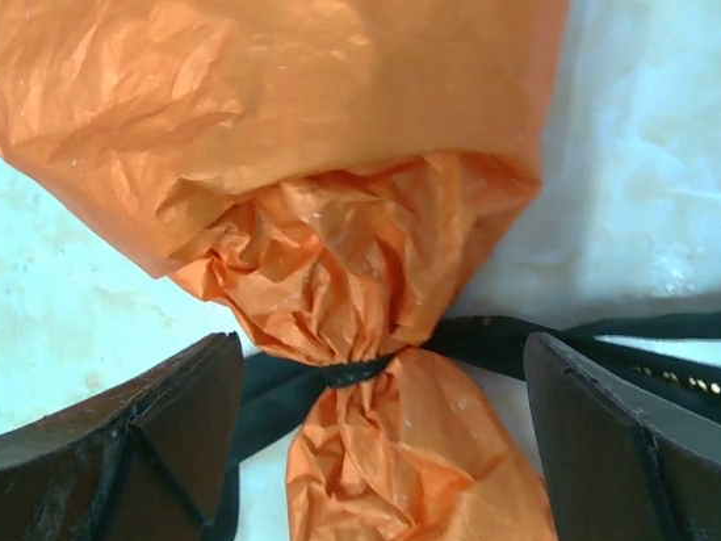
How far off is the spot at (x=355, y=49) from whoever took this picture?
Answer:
about 15.2 centimetres
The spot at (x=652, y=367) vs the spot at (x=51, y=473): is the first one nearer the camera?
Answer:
no
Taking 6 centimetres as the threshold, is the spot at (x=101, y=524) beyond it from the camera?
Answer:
yes
